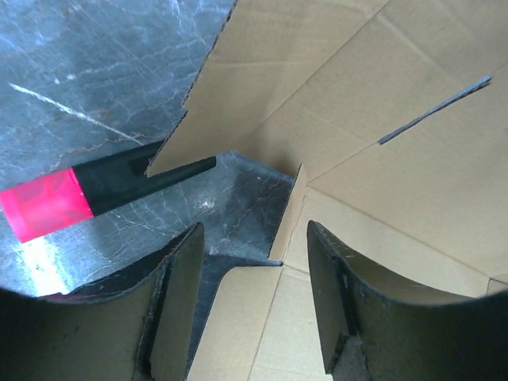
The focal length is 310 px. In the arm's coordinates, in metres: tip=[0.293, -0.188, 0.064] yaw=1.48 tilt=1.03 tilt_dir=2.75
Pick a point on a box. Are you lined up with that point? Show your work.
Box: pixel (305, 81)
Where the gripper would land, going straight down: (219, 227)
Error right in the image ≈ 0.016 m
Error up in the image ≈ 0.068 m
Image right, in the arm's axes = (cos(yaw), sin(yaw)) = (cos(1.48), sin(1.48)) = (0.091, 0.996)
Image up, in the arm's axes = (-sin(yaw), cos(yaw)) = (-0.996, 0.091)
Move = error right × image right + error up × image up = 0.016 × (0.091, 0.996) + 0.068 × (-0.996, 0.091) = (-0.066, 0.022) m
Target = tip + move = (0.293, -0.188) + (-0.066, 0.022) = (0.227, -0.166) m
Distance to move = √((-0.066)² + 0.022²) = 0.070 m
Lined up (within 0.02 m)? 0.070 ≥ 0.02, so no
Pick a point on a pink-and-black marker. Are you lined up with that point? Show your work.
Pink-and-black marker: pixel (40, 206)
Where the gripper would land, going straight down: (219, 227)
Error right in the image ≈ -0.093 m
Error up in the image ≈ 0.012 m
Image right, in the arm's axes = (cos(yaw), sin(yaw)) = (cos(1.48), sin(1.48)) = (0.091, 0.996)
Image up, in the arm's axes = (-sin(yaw), cos(yaw)) = (-0.996, 0.091)
Move = error right × image right + error up × image up = -0.093 × (0.091, 0.996) + 0.012 × (-0.996, 0.091) = (-0.020, -0.092) m
Target = tip + move = (0.293, -0.188) + (-0.020, -0.092) = (0.273, -0.280) m
Distance to move = √((-0.020)² + (-0.092)²) = 0.094 m
Lined up (within 0.02 m)? 0.094 ≥ 0.02, so no
